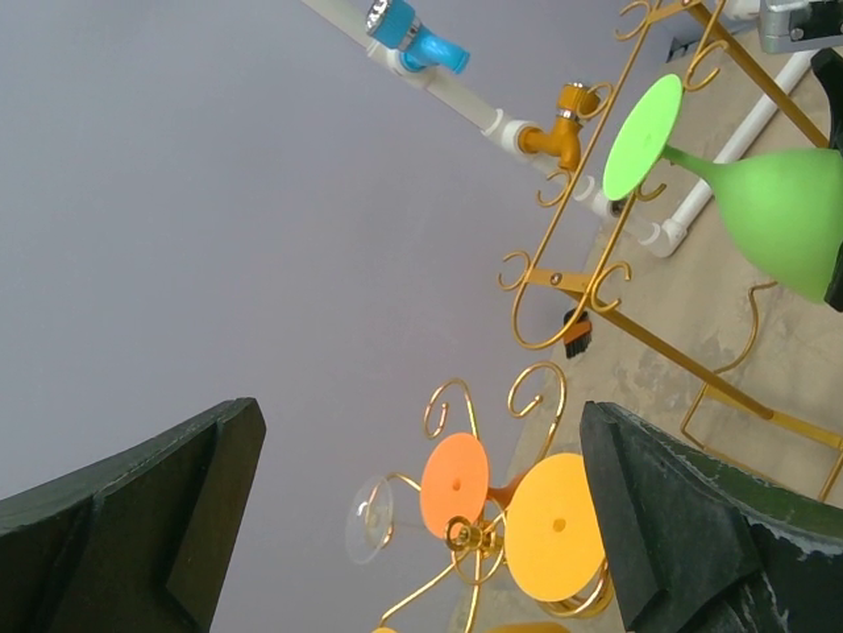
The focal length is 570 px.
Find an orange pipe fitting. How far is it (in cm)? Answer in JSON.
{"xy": [577, 102], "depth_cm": 53.1}
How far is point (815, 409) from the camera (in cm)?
54.7
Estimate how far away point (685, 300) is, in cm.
72.6
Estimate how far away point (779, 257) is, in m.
0.340
